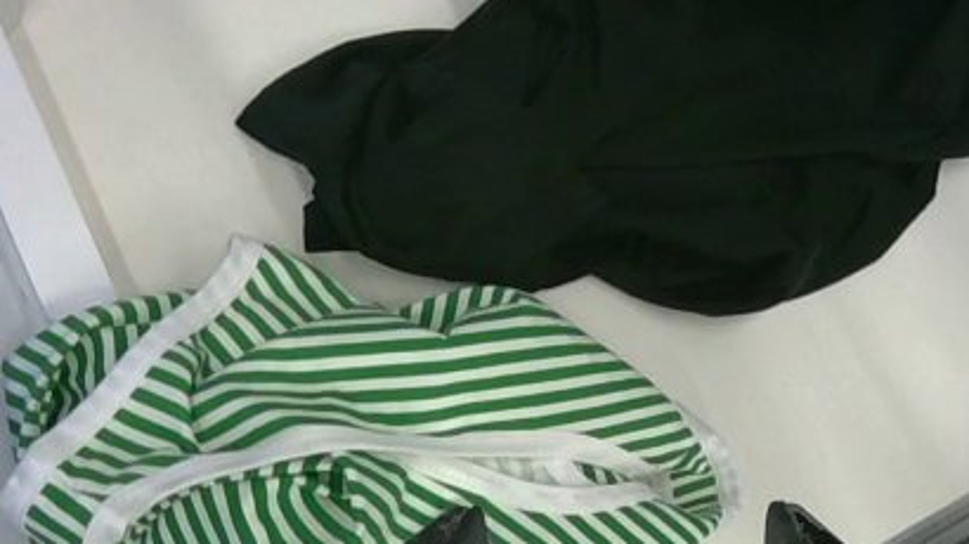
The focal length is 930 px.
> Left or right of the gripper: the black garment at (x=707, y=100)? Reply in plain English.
In this image, the black garment at (x=707, y=100) sits on the gripper's right.
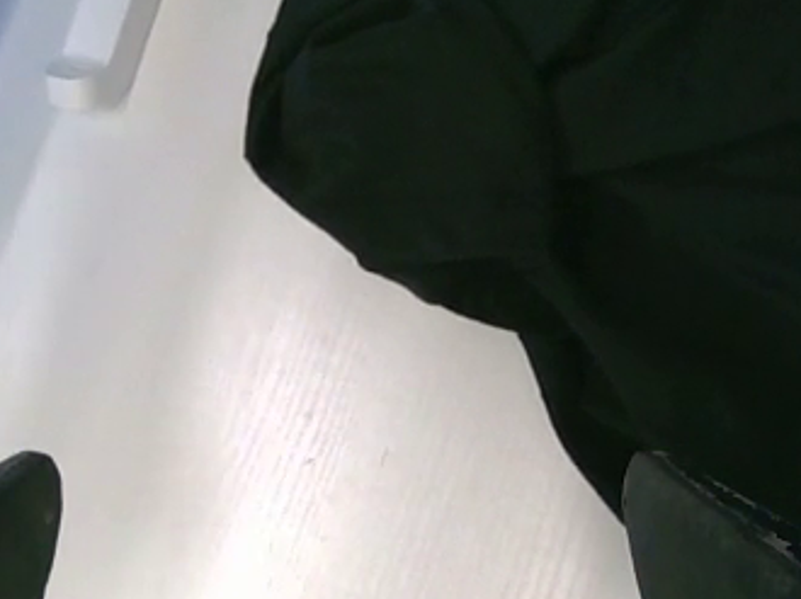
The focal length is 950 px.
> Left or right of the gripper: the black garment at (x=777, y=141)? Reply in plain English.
In this image, the black garment at (x=777, y=141) sits on the gripper's right.
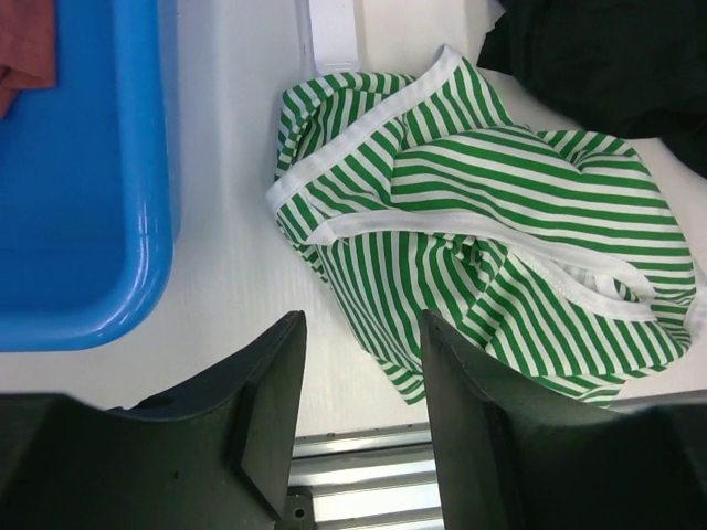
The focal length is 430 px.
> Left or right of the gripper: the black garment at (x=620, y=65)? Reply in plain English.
In this image, the black garment at (x=620, y=65) sits on the gripper's right.
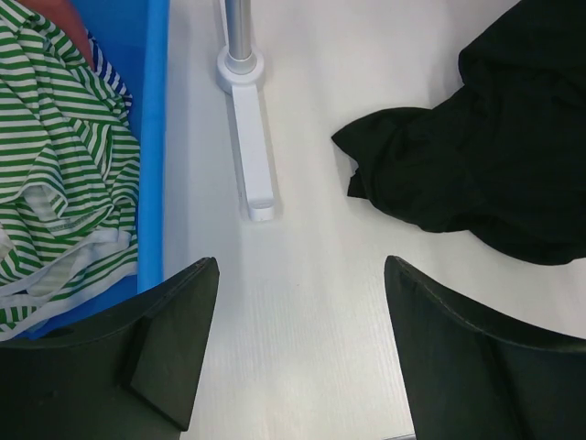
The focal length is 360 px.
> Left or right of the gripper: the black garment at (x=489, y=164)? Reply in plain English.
In this image, the black garment at (x=489, y=164) sits on the gripper's right.
